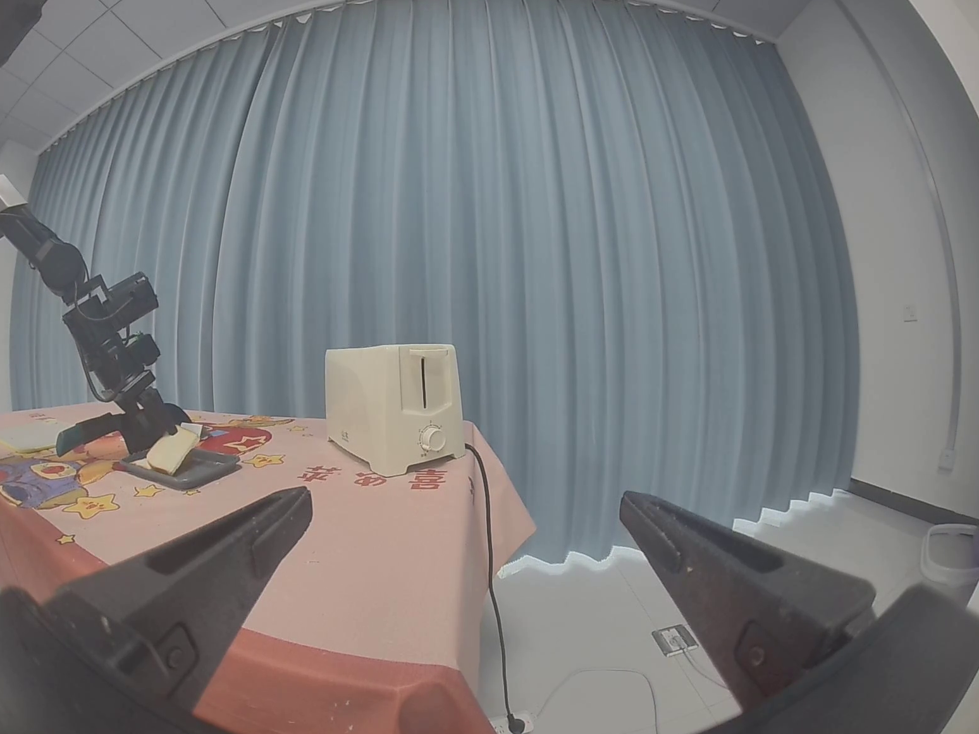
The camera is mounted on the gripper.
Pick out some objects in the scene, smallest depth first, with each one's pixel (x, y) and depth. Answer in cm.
- dark gray tray: [200, 467]; 34.4 cm
- cream toaster: [395, 408]; 38.4 cm

